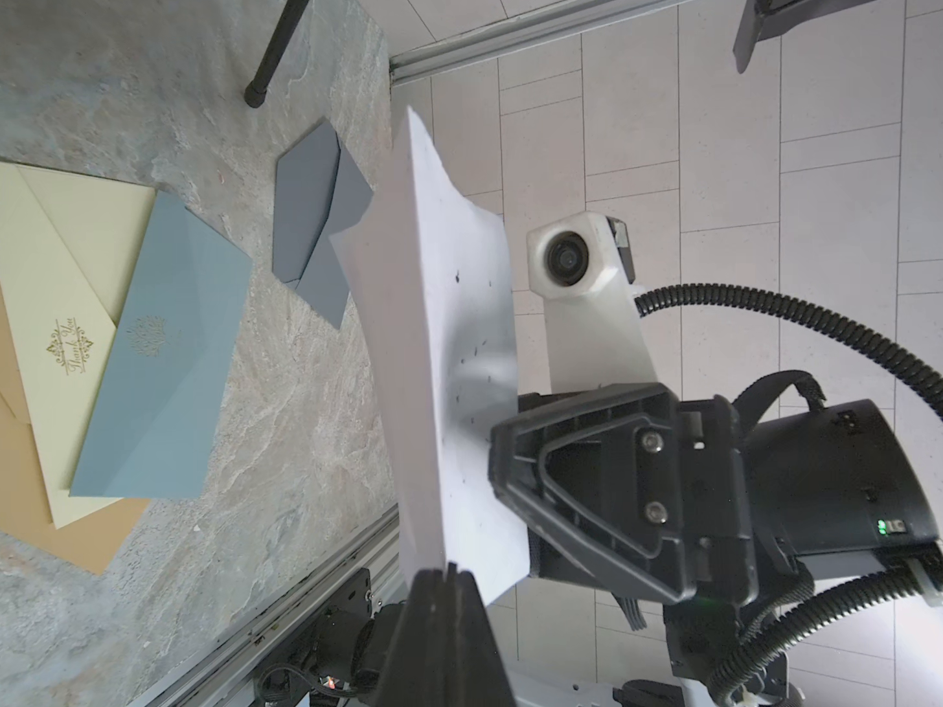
**Question:** Scrolling through this picture from its upper end, which of the cream envelope located at [67, 224] or the matte blue-grey envelope located at [144, 456] do you come across first?
**Answer:** The cream envelope

**Question:** Turning the camera which way, right or left, would succeed in moving the cream envelope located at [67, 224] toward the centre of the frame?
**Answer:** Left

